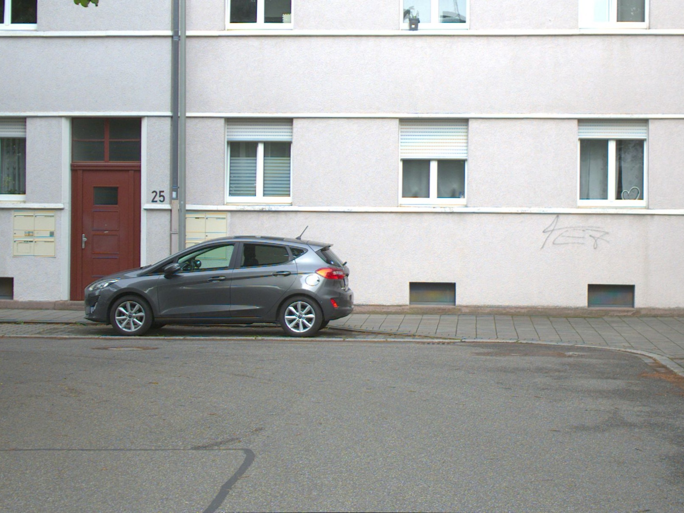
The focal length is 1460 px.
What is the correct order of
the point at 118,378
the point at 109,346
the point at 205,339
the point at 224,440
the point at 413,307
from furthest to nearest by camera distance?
1. the point at 413,307
2. the point at 205,339
3. the point at 109,346
4. the point at 118,378
5. the point at 224,440

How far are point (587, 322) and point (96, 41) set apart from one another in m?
9.72

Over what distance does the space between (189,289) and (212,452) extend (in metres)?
11.3

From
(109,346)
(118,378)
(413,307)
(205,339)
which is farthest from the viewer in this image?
(413,307)

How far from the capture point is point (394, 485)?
886 centimetres

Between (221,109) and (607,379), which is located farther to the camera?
(221,109)

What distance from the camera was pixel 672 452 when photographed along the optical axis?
10.3m

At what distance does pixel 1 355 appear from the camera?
17.4 metres

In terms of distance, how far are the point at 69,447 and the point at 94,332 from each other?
11824mm

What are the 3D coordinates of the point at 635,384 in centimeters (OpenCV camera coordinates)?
(299, 130, 1494)

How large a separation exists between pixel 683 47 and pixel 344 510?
18265mm

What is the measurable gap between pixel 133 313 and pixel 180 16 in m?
6.05

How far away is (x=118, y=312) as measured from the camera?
21421 mm

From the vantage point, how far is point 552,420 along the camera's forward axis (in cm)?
1189

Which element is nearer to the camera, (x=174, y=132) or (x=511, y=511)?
(x=511, y=511)

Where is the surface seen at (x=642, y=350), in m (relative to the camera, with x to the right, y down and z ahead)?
(3.94, 1.22, 19.20)

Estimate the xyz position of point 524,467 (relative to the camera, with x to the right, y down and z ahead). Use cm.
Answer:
(118, 136, 950)

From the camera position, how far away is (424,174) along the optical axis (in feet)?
83.3

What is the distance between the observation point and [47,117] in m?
25.6

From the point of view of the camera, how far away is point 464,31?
25.0 meters

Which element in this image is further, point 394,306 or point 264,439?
point 394,306

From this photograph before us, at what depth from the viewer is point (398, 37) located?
25067mm

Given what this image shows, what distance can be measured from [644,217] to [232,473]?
16.8 metres
